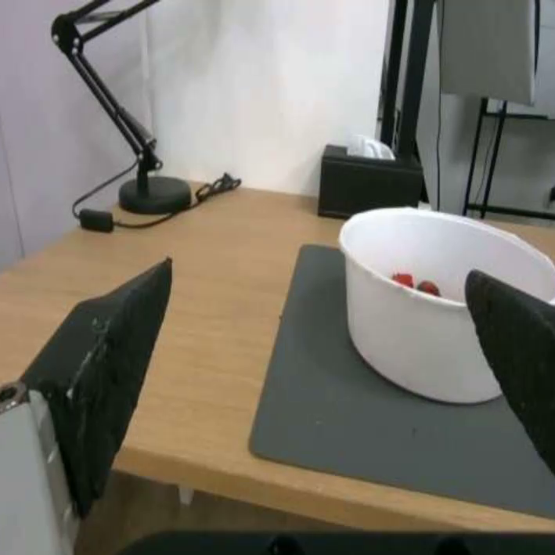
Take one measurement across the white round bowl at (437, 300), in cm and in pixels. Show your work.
True size ≈ 22.0 cm
Opposite edges: (405, 388), (468, 219)
Apparent size = √((468 − 405)² + (388 − 219)²) = 180 px
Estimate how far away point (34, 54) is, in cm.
90.8
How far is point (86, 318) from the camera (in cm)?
9.3
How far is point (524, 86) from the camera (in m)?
1.614
